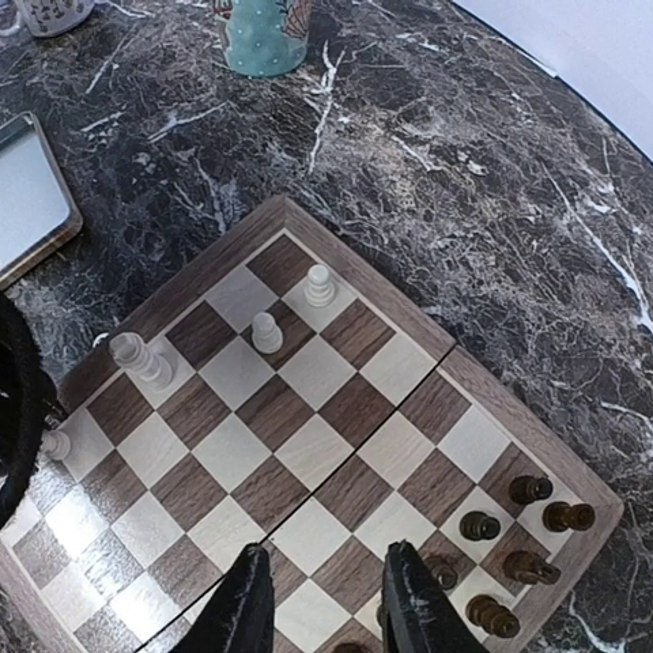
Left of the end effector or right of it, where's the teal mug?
Left
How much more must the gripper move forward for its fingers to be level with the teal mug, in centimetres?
About 31.6 cm
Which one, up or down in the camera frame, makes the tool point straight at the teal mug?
Up
